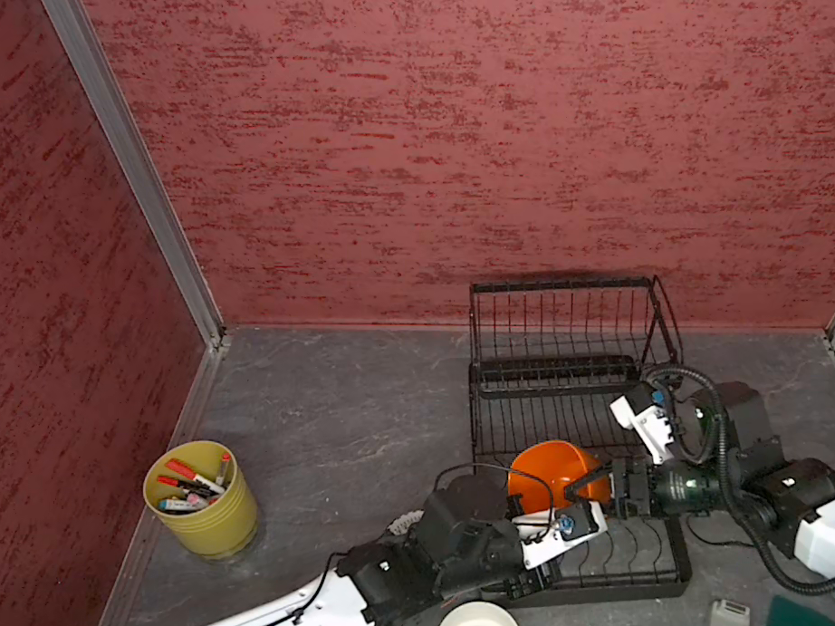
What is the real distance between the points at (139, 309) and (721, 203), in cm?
94.5
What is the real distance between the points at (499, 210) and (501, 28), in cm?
27.9
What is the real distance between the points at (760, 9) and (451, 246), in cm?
55.7
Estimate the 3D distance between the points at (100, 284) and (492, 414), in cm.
60.4
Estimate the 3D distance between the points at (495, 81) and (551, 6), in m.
0.118
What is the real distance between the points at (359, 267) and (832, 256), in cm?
83.3
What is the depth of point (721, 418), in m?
0.612
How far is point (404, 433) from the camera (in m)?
1.082
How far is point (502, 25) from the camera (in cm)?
84.7
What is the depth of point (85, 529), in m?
0.892
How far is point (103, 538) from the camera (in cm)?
94.0
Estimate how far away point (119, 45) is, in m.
0.879
